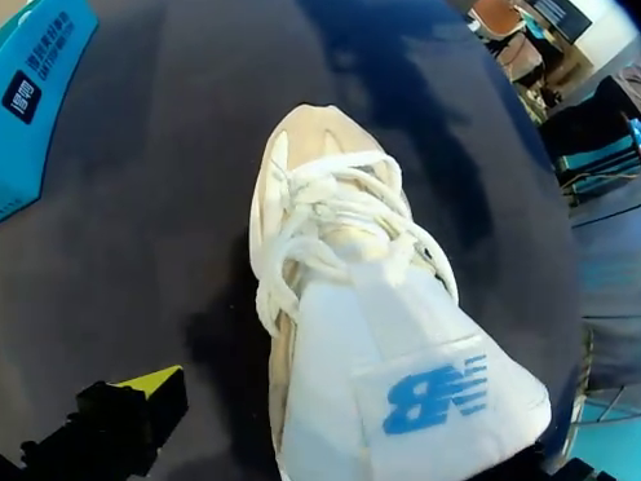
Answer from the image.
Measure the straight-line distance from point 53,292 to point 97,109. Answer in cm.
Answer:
20.2
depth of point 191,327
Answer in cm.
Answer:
17.5
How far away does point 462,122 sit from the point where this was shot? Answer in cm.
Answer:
25.5
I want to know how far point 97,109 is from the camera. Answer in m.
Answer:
0.200
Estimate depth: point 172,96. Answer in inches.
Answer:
8.4
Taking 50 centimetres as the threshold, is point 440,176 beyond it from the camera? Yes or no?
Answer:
No
